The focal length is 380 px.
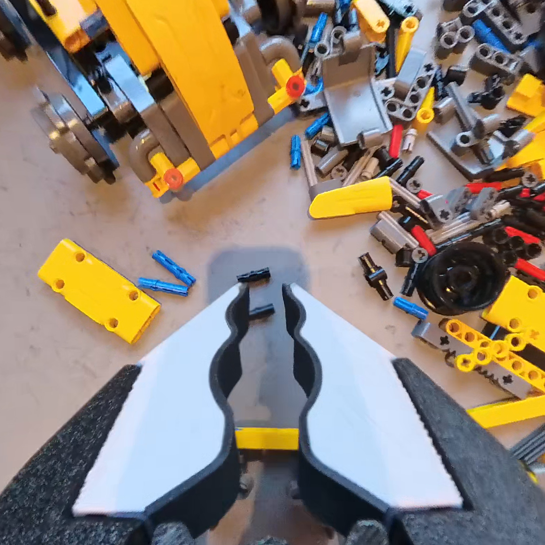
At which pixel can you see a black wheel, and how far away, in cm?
[464, 279], 16.9 cm

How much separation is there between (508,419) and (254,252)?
138mm

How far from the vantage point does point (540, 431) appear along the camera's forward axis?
0.162 m

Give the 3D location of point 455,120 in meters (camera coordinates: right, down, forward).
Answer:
(0.089, -0.071, 0.197)

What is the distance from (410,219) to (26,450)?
0.702 feet

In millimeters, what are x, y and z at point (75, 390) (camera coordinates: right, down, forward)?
(-96, 59, 176)

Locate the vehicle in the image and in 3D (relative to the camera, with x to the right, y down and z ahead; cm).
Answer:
(138, 24), at (-4.4, -7.9, 13.8)

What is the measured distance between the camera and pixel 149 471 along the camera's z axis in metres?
0.064

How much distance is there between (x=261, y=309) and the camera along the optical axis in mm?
178

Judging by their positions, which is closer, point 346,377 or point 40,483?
point 40,483

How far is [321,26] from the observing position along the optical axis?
204mm

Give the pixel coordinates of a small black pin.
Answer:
(253, 275)

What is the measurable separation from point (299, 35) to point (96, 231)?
0.457 feet

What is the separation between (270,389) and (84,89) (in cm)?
16.0

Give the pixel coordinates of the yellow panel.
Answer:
(98, 297)

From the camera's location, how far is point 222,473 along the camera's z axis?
2.55 inches

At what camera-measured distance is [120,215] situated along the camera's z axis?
0.638 feet

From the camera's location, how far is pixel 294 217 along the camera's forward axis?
191 millimetres

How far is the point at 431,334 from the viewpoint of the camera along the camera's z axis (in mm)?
168
